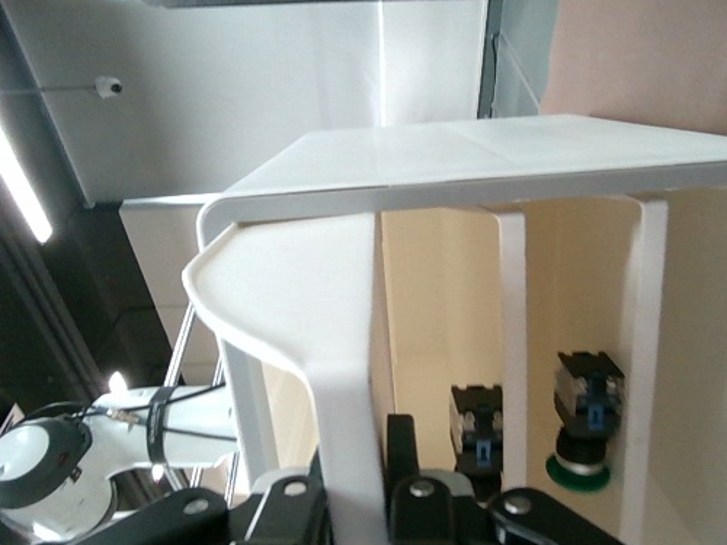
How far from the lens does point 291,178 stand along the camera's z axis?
0.276m

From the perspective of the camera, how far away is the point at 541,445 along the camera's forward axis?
0.348 m

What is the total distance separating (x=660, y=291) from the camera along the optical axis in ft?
0.849

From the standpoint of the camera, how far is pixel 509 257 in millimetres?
254

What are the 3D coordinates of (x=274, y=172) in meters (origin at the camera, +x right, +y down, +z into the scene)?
(-0.047, -0.054, 0.304)

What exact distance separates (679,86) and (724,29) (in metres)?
0.057

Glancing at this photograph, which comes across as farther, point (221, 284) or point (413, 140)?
point (413, 140)

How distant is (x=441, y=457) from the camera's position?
1.174 feet

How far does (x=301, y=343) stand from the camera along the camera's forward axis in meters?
0.132

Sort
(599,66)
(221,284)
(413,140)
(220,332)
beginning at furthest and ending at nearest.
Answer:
(599,66), (413,140), (221,284), (220,332)

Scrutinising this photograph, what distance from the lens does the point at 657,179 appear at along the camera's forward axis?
0.765ft

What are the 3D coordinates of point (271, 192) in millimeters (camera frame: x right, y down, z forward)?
(-39, -34, 243)

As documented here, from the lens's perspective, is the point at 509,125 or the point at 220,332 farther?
the point at 509,125

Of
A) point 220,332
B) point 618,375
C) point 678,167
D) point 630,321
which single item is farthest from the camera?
point 618,375

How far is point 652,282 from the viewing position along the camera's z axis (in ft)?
0.850

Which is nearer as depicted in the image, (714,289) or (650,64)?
(714,289)

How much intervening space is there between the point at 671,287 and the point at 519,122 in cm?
21.6

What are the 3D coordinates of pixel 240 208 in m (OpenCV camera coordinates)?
(-0.052, -0.027, 0.243)

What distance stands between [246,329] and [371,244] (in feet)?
0.230

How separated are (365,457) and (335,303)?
4.5 centimetres

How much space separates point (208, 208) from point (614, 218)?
0.636ft

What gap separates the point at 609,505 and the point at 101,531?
30.8cm

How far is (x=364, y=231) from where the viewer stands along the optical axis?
8.61 inches
